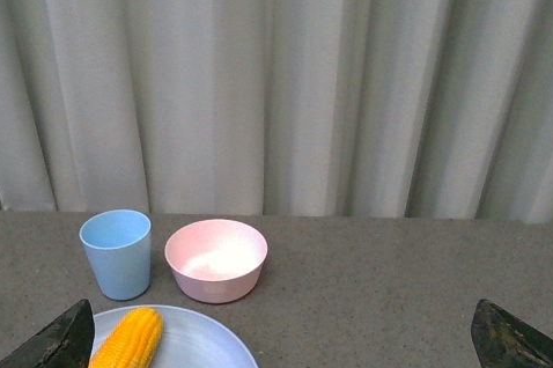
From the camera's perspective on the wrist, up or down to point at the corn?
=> down
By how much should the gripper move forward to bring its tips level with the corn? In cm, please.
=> approximately 19.4 cm
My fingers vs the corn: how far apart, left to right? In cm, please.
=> left: 10.8 cm
